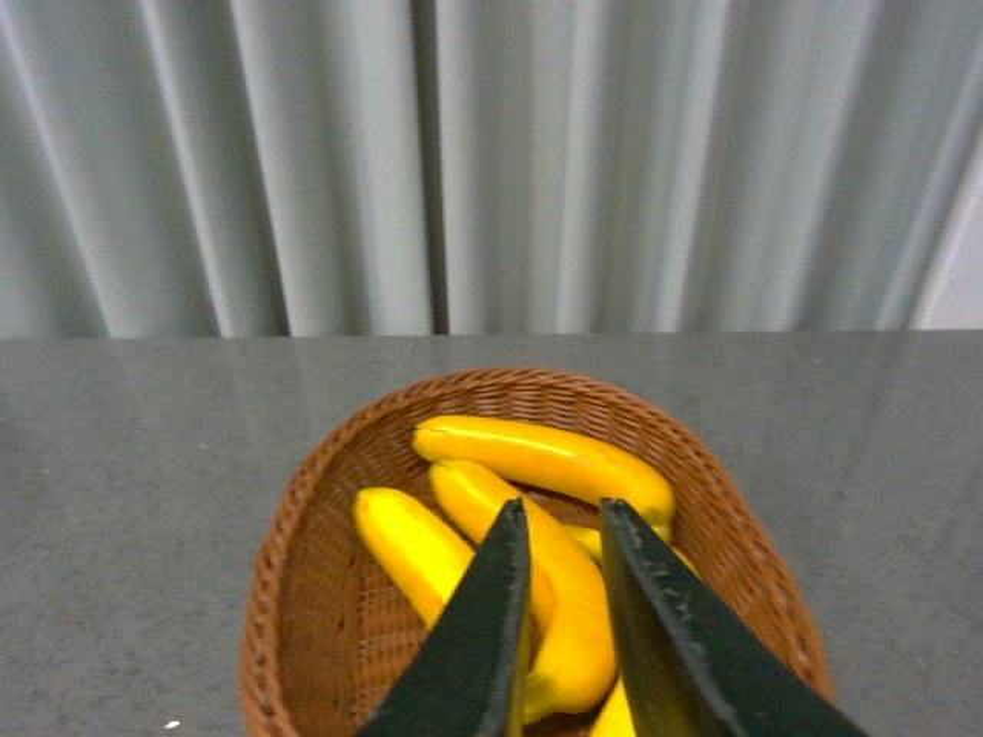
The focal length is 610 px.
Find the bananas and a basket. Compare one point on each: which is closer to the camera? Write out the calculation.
Bananas: pixel (538, 462), depth ≈ 40.1 cm
Basket: pixel (309, 524), depth ≈ 34.1 cm
Depths: 34.1 < 40.1
Closer: basket
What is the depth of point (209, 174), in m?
0.57
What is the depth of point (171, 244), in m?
0.63
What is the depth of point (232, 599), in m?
0.36
